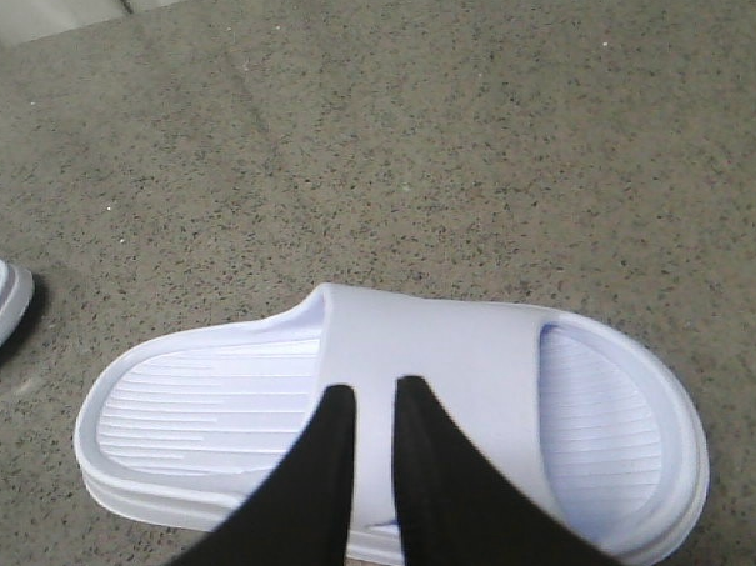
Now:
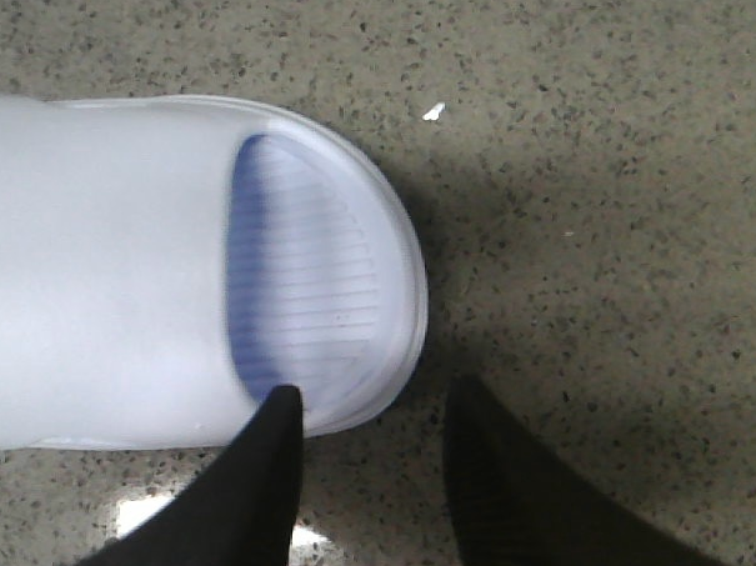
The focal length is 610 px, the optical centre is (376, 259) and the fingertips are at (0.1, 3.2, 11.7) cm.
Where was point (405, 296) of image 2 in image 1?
[686, 449]
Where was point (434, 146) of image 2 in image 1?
[694, 347]
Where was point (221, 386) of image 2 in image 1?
[537, 486]
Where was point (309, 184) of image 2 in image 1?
[592, 362]
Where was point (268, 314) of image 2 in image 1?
[561, 463]
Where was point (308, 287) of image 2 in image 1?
[596, 442]
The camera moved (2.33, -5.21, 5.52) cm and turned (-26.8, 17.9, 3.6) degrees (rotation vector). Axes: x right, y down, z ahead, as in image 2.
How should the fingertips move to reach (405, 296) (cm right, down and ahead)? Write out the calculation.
In image 1: (686, 449)
Lens distortion: small
Without the rotation = (686, 449) rotated by (26.8, -17.9, -3.6) degrees = (467, 139)
Parallax in y = 139 - 296 = -157 px
Pixels from centre = 139 - 259 = -120 px
Depth = (focal length · move down - pixels from centre · move ahead) / parallax = (610 · (-5.21) - (-120) · 5.52) / (-157) = (-3178.1 - (-662.4)) / (-157) = -2515.7 / (-157) = 16.0 cm
Right of the camera = (x - centre x) · depth / focal length = (405 - 376) · 16.0 / 610 = 0.8 cm
Down from the camera = (y - centre y) · depth / focal length = (296 - 259) · 16.0 / 610 = 1.0 cm
From the fingertips = (right, down, depth) - fingertips = (0.8, 1.0, 16.0) - (0.1, 3.2, 11.7) = (0.7, -2.2, 4.3) cm
Between the fingers? no
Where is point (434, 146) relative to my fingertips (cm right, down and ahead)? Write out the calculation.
In image 1: (694, 347)
Lens distortion: small
Without the rotation = (694, 347) rotated by (26.8, -17.9, -3.6) degrees = (482, 44)
Parallax in y = 44 - 146 = -102 px
Pixels from centre = 44 - 259 = -215 px
Depth = (focal length · move down - pixels from centre · move ahead) / parallax = (610 · (-5.21) - (-215) · 5.52) / (-102) = (-3178.1 - (-1186.8)) / (-102) = -1991.3 / (-102) = 19.5 cm
Right of the camera = (x - centre x) · depth / focal length = (434 - 376) · 19.5 / 610 = 1.9 cm
Down from the camera = (y - centre y) · depth / focal length = (146 - 259) · 19.5 / 610 = -3.6 cm
From the fingertips = (right, down, depth) - fingertips = (1.9, -3.6, 19.5) - (0.1, 3.2, 11.7) = (1.8, -6.8, 7.8) cm
Between the fingers? no
